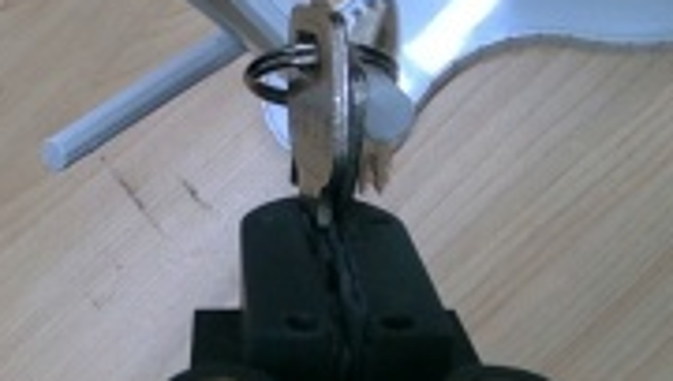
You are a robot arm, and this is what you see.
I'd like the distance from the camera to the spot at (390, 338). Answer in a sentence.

The distance from the camera to the spot at (390, 338) is 78 millimetres.

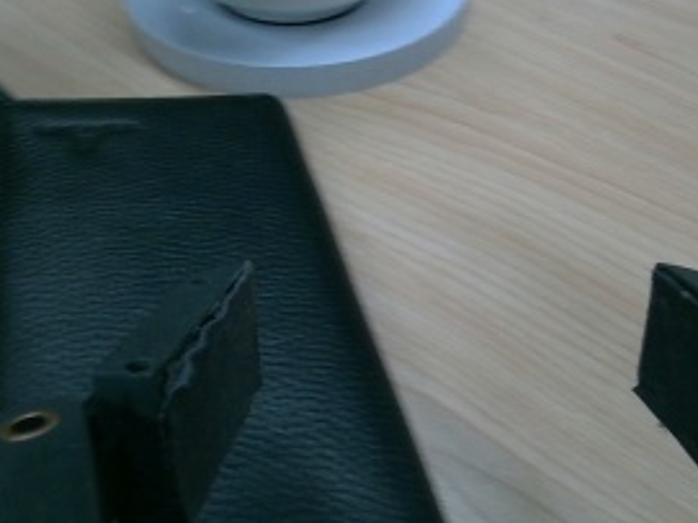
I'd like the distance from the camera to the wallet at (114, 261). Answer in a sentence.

The distance from the camera to the wallet at (114, 261) is 163 millimetres.

